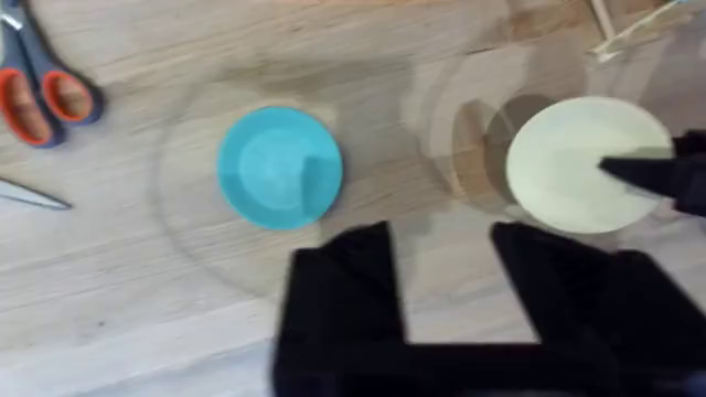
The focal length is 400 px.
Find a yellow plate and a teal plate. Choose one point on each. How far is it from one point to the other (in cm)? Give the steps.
Yellow plate: pixel (579, 163), depth: about 32.6 cm
Teal plate: pixel (279, 167), depth: about 37.7 cm
Difference in the image plane: about 25.3 cm
Depth difference = 37.7 - 32.6 = 5.1 cm
Distance = sqrt(difference in the image plane^2 + depth difference^2) = sqrt(25.3^2 + 5.1^2) = 25.8 cm
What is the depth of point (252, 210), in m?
0.380
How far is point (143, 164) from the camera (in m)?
0.368
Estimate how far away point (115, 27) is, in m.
0.344
